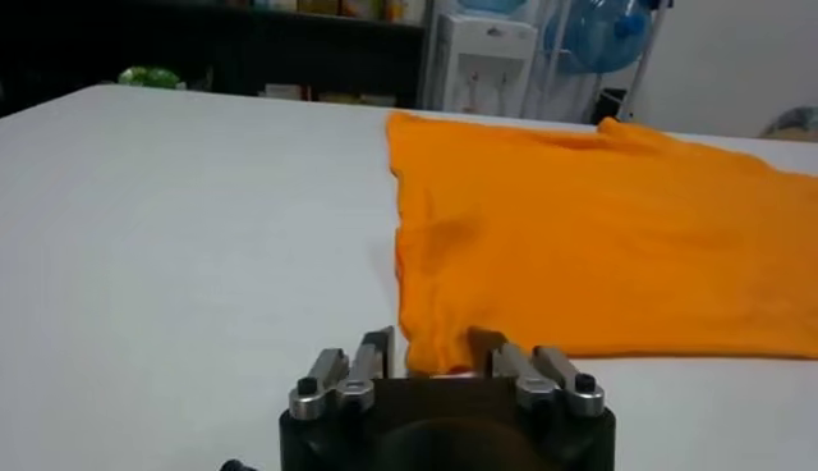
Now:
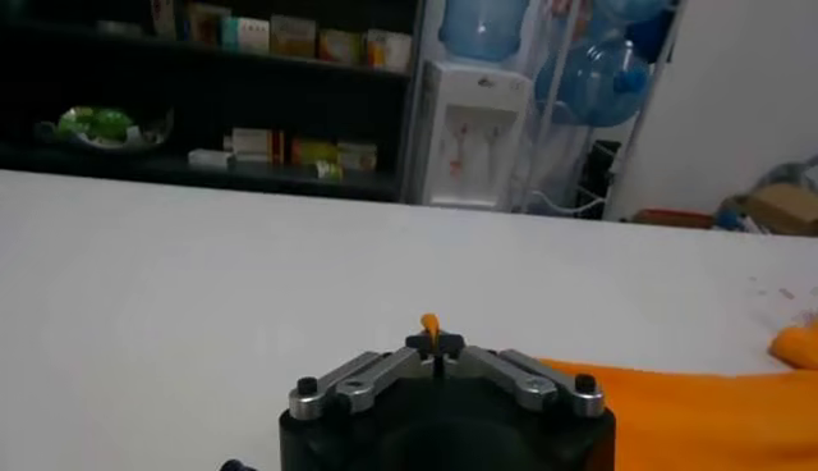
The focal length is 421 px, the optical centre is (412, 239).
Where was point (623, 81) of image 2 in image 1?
[623, 26]
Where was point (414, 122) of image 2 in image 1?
[430, 74]
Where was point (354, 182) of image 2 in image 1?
hidden
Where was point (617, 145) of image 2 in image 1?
[623, 92]
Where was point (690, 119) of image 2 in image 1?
[698, 67]
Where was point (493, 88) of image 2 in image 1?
[502, 38]
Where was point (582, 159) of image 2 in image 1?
[590, 108]
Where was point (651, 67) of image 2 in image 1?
[652, 14]
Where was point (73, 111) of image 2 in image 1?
[129, 71]
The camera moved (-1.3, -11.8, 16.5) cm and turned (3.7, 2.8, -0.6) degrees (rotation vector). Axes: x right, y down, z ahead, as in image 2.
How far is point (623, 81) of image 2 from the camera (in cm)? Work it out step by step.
Match in image 1: (623, 26)
Lens distortion: small
Corrected for the turn = (623, 26) rotated by (-3.7, -2.8, 0.6) degrees = (594, 65)
Disparity in x = 594 - 623 = -29 px
Pixels from centre = 594 - 412 = 182 px
Depth = (focal length * move right - pixels from centre * move ahead) / disparity = (421 * (-1.3) - 182 * 16.5) / (-29) = (-547.3 - 3003) / (-29) = -3550.3 / (-29) = 122.4 cm
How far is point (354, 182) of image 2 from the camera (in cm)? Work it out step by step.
Match in image 1: hidden, so can't triangulate
Depth: about 150.2 cm
